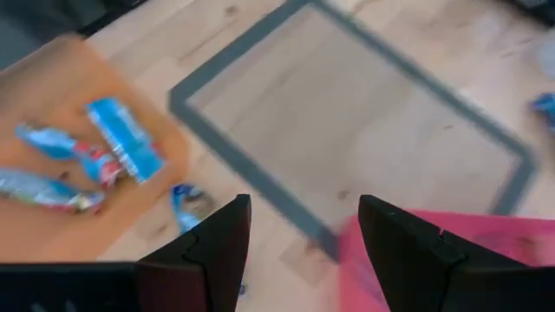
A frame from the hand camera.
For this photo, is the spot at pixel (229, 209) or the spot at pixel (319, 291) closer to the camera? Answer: spot at pixel (229, 209)
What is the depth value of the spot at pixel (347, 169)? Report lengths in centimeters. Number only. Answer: 33.9
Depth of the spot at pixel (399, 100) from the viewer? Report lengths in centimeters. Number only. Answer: 38.3
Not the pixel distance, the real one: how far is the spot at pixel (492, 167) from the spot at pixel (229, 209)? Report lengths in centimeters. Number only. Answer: 40.1
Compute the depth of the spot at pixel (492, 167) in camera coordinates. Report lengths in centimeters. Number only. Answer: 36.1
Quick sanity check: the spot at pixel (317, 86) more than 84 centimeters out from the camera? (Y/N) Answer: N.
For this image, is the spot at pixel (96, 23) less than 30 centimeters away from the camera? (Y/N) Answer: N.
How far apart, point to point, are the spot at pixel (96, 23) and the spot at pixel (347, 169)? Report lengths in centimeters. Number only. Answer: 38.4
